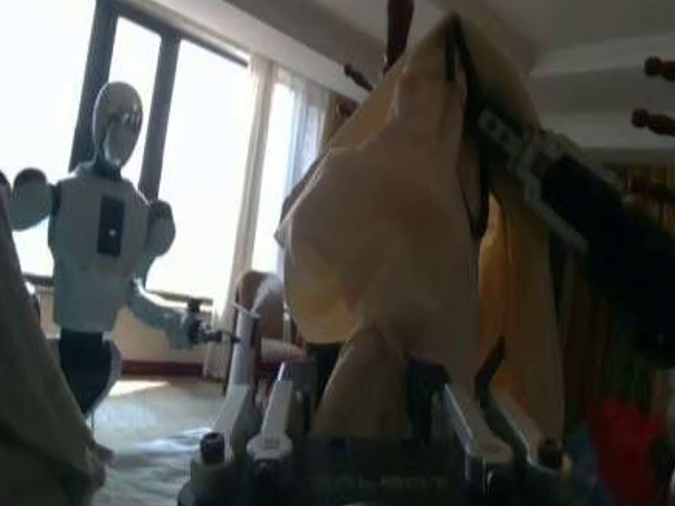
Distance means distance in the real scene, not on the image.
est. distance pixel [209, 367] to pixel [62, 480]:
3.76 meters
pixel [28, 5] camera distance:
3.82 meters
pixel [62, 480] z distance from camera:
1.04 meters
